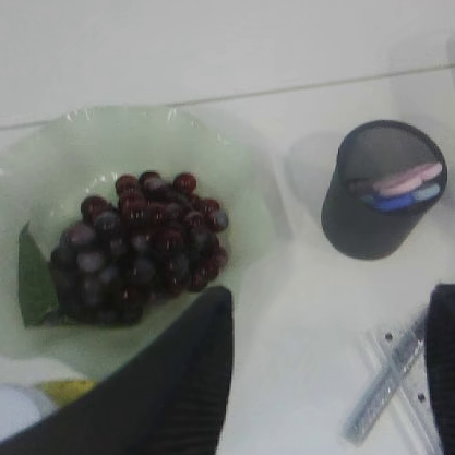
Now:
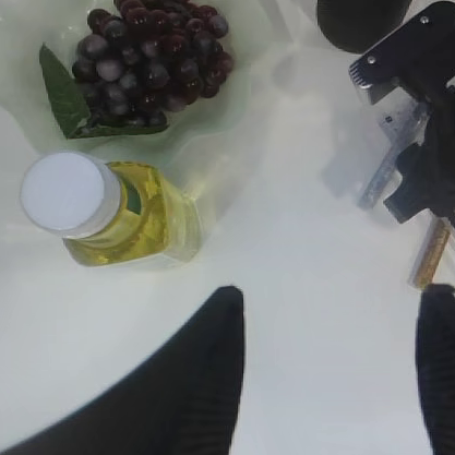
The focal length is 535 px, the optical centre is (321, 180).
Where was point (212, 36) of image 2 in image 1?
[210, 231]
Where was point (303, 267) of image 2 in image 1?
out of view
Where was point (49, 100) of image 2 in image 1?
[17, 284]
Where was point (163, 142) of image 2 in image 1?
[134, 337]
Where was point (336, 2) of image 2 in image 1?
[343, 212]
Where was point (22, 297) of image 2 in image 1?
out of view
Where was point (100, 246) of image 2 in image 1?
out of view
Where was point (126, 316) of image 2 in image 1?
out of view
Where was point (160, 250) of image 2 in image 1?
out of view
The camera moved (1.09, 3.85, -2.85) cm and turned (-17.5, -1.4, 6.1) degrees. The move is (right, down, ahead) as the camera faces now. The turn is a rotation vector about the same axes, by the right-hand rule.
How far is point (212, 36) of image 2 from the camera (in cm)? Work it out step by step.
In image 1: (210, 231)
Lens distortion: small
Corrected for the turn = (210, 231) rotated by (17.5, 1.4, -6.1) degrees = (219, 77)
Shift in y = 77 - 36 = 41 px
Pixels from centre = 77 - 180 = -103 px
Depth = (focal length × move down - pixels from centre × move ahead) / shift = (535 × 3.85 - (-103) × (-2.85)) / 41 = (2059.75 - 293.55) / 41 = 1766.2 / 41 = 43.1 cm
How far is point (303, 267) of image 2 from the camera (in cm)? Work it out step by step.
In image 1: out of view, so can't triangulate
Depth ≈ 45.2 cm
